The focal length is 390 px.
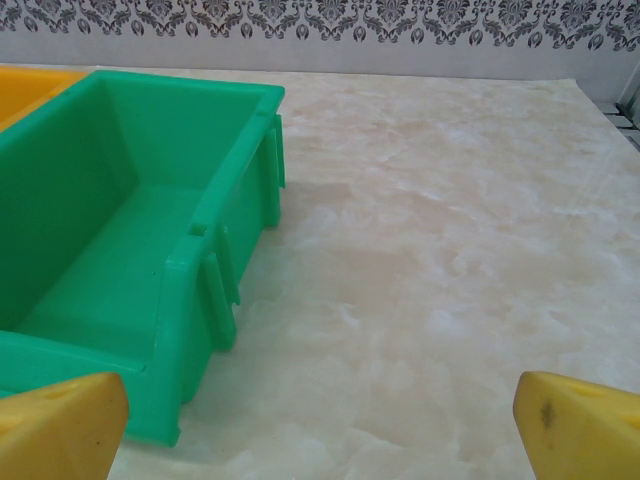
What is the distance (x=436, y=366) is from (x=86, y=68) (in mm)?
482

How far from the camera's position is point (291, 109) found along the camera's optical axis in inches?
14.67

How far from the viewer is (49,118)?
198 millimetres

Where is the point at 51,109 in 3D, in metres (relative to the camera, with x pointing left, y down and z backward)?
(0.139, -0.070, -0.202)

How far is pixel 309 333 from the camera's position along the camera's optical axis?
20.0cm

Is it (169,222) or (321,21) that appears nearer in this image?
(169,222)

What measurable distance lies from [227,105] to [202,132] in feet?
0.089

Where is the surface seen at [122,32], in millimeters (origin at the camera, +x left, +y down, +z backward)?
(214, -230, -422)

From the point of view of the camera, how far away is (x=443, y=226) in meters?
0.258

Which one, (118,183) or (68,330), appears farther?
(118,183)

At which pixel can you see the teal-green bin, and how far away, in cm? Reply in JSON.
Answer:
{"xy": [121, 239], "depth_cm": 24.2}

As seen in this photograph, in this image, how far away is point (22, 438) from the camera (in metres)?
0.063

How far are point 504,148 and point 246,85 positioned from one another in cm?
22.1

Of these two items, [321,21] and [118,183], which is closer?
[118,183]

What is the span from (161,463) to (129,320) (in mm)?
75

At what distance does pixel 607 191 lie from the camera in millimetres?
286

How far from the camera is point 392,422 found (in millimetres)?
168

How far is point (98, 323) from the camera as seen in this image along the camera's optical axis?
0.200 metres
